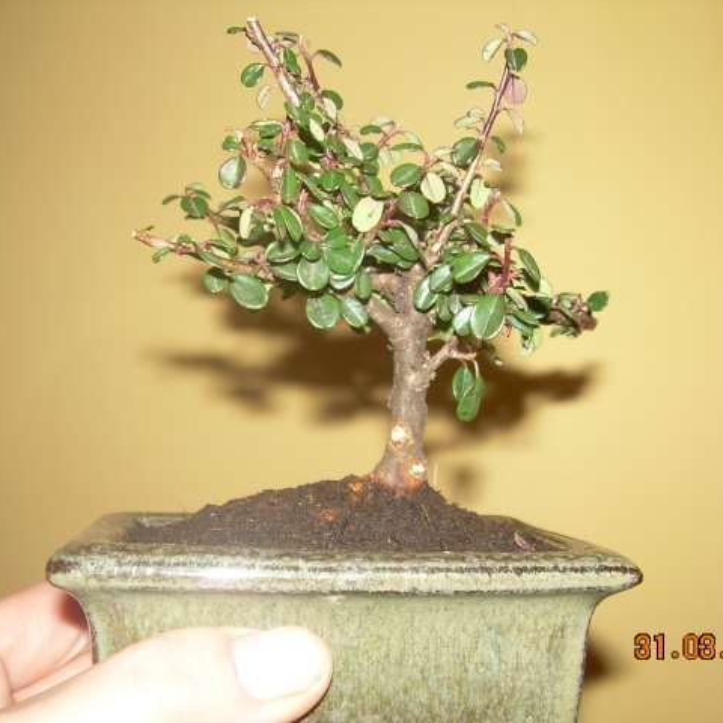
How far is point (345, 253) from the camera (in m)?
0.205
